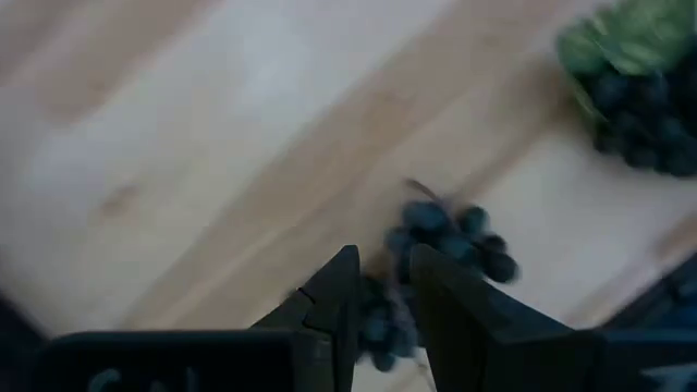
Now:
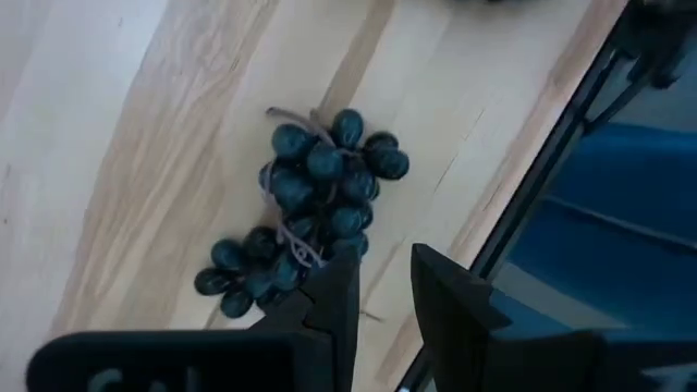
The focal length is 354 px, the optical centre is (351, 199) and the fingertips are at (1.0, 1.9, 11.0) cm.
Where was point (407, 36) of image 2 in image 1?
[547, 165]
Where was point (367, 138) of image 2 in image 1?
[486, 237]
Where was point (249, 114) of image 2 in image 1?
[391, 178]
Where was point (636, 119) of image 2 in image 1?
out of view
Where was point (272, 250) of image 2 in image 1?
[372, 300]
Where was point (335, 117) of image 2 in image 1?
[466, 210]
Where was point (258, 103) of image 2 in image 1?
[401, 174]
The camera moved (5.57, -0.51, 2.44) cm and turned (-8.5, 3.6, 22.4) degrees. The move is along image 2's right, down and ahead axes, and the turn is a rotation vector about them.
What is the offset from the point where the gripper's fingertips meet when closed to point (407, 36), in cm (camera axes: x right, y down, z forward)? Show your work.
Match in image 1: (547, 165)
Lens distortion: small
Corrected for the turn = (547, 165) rotated by (8.5, -3.6, -22.4) degrees = (489, 44)
Parallax in x = 489 - 407 = 82 px
Pixels from centre = 489 - 351 = 138 px
Depth = (focal length * move right - pixels from centre * move ahead) / parallax = (354 * 5.57 - 138 * 2.44) / 82 = (1971.78 - 336.72) / 82 = 1635.06 / 82 = 19.9 cm
Right of the camera = (x - centre x) * depth / focal length = (407 - 351) * 19.9 / 354 = 3.1 cm
Down from the camera = (y - centre y) * depth / focal length = (36 - 199) * 19.9 / 354 = -9.2 cm
Offset = (right, down, depth) - fingertips = (3.1, -9.2, 19.9) - (1.0, 1.9, 11.0) = (2.1, -11.1, 8.9) cm
Would the fingertips close on that exact spot? no
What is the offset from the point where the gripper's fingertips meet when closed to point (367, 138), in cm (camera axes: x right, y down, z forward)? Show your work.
Match in image 1: (486, 237)
Lens distortion: small
Corrected for the turn = (486, 237) rotated by (8.5, -3.6, -22.4) degrees = (456, 136)
Parallax in x = 456 - 367 = 89 px
Pixels from centre = 456 - 351 = 105 px
Depth = (focal length * move right - pixels from centre * move ahead) / parallax = (354 * 5.57 - 105 * 2.44) / 89 = (1971.78 - 256.2) / 89 = 1715.58 / 89 = 19.3 cm
Right of the camera = (x - centre x) * depth / focal length = (367 - 351) * 19.3 / 354 = 0.9 cm
Down from the camera = (y - centre y) * depth / focal length = (138 - 199) * 19.3 / 354 = -3.3 cm
Offset = (right, down, depth) - fingertips = (0.9, -3.3, 19.3) - (1.0, 1.9, 11.0) = (-0.1, -5.2, 8.3) cm
Would the fingertips close on that exact spot? no
